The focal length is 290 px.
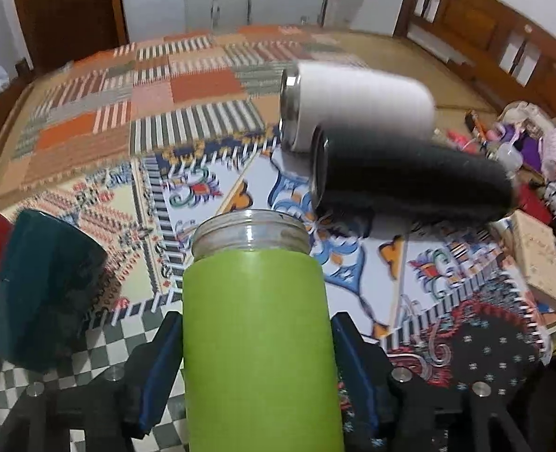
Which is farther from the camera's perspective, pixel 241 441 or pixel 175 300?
pixel 175 300

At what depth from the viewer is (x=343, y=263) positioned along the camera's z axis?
20.2 cm

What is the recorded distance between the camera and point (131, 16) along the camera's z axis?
4.369ft

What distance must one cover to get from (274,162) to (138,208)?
12.7 centimetres

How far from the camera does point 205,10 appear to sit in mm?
1250

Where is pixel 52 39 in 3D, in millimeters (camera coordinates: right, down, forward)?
(-1853, -1646, 1468)

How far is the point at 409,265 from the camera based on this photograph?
20.7cm

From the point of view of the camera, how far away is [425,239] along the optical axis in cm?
22.4

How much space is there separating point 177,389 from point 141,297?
0.218 ft

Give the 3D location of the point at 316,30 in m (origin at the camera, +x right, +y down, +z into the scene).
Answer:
(0.196, -0.924, 1.124)

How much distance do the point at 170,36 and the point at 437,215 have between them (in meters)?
1.23

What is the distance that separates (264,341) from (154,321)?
109 millimetres

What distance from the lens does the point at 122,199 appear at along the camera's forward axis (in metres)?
0.22

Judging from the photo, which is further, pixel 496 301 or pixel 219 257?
pixel 496 301

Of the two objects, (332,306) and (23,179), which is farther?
(23,179)

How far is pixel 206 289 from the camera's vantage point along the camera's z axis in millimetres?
102

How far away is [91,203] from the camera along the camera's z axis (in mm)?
219

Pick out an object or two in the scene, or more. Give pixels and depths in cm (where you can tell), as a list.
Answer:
- black cup (414, 177): 19.1 cm
- patterned blanket (212, 195): 23.1 cm
- white cup (357, 104): 21.1 cm
- wooden headboard (507, 41)
- dark teal cup (39, 289): 11.0 cm
- green cup (264, 364): 8.5 cm
